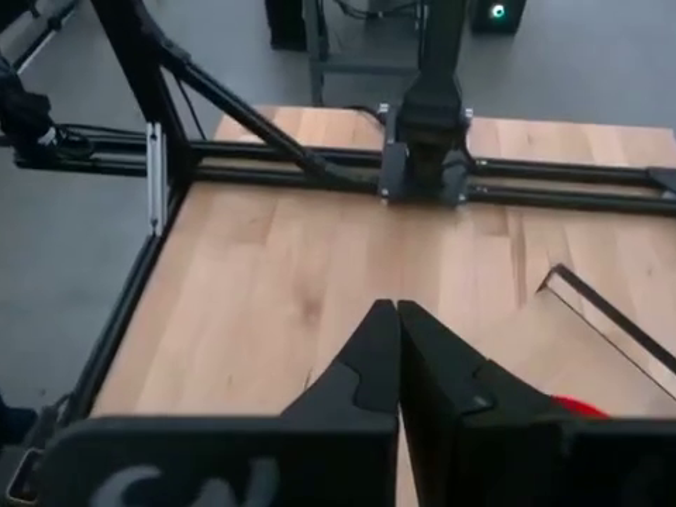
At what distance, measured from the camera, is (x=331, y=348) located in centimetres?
54.5

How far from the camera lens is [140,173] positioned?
72.7 cm

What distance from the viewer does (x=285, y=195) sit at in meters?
0.70

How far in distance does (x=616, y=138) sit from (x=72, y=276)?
173.8cm

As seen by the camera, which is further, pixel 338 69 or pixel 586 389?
pixel 338 69

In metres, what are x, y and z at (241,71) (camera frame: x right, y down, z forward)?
(-0.496, -0.941, 2.370)

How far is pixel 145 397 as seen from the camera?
0.52 meters

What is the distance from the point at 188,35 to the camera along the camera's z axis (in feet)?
8.60

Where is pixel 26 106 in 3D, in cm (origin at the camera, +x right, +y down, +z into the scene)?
(-45.7, -21.6, 67.7)

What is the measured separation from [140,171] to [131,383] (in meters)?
0.35

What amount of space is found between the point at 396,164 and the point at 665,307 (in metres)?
0.39

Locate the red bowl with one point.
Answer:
(582, 406)

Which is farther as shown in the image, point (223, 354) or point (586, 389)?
point (223, 354)

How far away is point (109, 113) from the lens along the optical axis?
86.29 inches

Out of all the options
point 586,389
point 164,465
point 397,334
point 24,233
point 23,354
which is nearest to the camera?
point 164,465

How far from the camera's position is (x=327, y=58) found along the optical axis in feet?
6.72

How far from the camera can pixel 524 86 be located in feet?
7.32

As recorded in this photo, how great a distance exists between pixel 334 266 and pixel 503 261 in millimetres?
226
